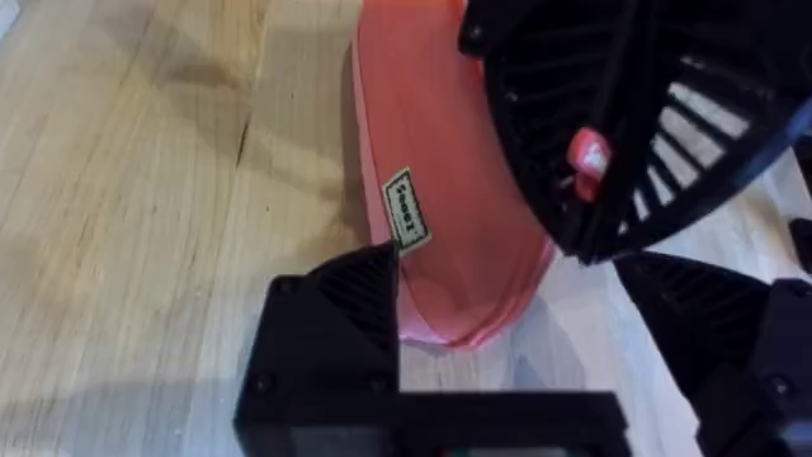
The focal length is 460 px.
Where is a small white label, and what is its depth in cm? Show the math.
Position in the image: (406, 208)
Opposite edges: (393, 176), (415, 247)
Apparent size = sqrt((415 - 393)^2 + (247 - 176)^2) = 74 px
True size: about 3.5 cm
Depth = focal length * true size / apparent size = 460 * 3.5 / 74 = 21.8 cm
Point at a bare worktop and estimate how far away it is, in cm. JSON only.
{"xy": [140, 217], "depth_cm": 22.5}
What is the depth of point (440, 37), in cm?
21.3
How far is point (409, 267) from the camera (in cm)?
20.9
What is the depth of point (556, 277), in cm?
28.4
